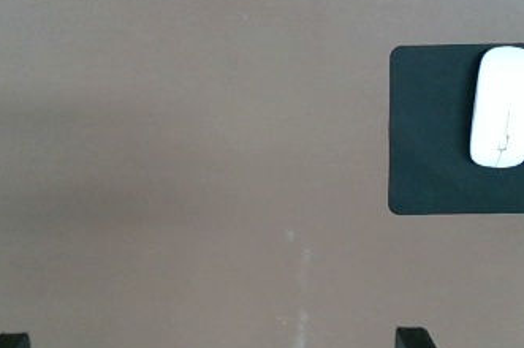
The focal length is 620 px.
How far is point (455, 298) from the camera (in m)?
0.601
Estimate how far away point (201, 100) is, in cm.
57.3
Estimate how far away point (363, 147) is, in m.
0.577
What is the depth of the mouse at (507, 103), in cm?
56.4
